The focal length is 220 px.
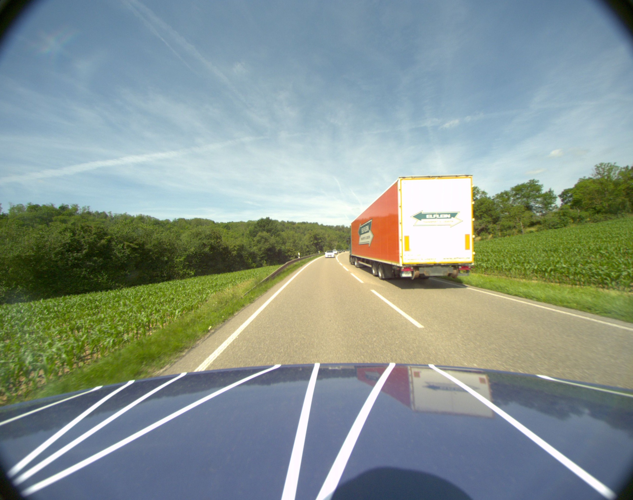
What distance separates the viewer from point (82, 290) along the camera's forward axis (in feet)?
88.4

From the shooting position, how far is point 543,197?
6691 cm

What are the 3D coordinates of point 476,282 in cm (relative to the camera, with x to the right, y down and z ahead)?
(442, 82, 619)

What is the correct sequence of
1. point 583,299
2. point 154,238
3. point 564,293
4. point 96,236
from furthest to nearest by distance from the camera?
1. point 154,238
2. point 96,236
3. point 564,293
4. point 583,299

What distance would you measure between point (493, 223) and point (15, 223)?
39.2m

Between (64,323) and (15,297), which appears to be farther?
(15,297)

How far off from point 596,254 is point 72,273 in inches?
1943

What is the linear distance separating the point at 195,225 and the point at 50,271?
20.9 metres

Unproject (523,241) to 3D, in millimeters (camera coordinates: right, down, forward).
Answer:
(30965, -1617, 33435)

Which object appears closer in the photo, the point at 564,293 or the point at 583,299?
the point at 583,299

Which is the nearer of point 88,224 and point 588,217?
point 88,224

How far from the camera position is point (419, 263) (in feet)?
20.2

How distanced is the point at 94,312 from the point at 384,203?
16.5 metres

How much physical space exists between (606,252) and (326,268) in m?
17.9

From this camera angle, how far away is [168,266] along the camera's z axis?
36.8 m

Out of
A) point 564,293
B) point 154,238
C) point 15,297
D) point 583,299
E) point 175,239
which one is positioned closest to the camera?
point 583,299

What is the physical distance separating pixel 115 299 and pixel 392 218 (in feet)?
61.2

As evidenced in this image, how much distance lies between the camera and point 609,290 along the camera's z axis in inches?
298

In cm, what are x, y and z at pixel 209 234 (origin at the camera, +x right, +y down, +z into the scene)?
(-2046, -338, 4202)

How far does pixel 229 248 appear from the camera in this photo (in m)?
47.2

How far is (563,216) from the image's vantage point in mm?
54061

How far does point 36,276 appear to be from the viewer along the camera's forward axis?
24186 millimetres

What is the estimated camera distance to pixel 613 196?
50.8 meters
